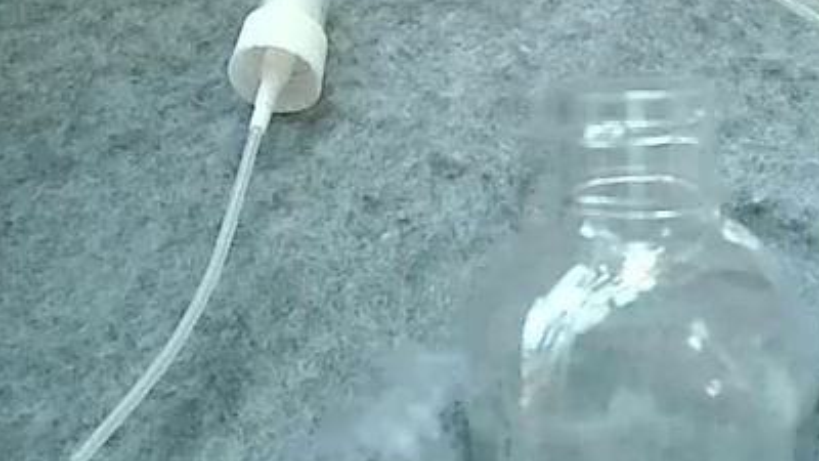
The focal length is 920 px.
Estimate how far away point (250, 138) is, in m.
0.22
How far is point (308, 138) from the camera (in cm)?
23.7
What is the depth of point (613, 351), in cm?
9.6
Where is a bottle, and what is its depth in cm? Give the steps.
Pixel: (648, 351)
Edge pixels: (471, 429), (813, 429)
Size in the image = 813 − 471 = 342 px
Actual size ≈ 3.8 cm
Depth = focal length × actual size ÷ size in the image = 920 × 3.8 ÷ 342 = 10.2 cm
